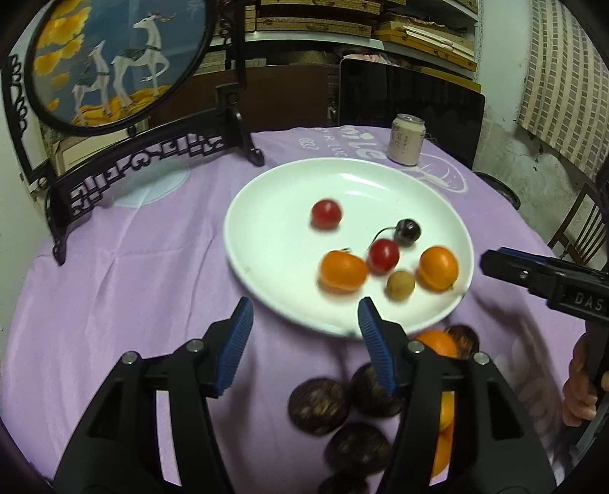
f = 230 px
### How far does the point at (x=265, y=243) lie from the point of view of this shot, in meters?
0.230 meters.

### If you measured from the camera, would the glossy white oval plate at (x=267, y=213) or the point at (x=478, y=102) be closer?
The glossy white oval plate at (x=267, y=213).

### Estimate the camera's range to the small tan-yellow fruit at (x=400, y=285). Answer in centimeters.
17.6 centimeters.

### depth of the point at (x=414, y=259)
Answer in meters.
0.225 meters.

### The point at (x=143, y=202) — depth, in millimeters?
300 millimeters.

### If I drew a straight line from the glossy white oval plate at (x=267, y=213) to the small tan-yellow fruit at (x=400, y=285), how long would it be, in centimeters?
16.0 centimeters.

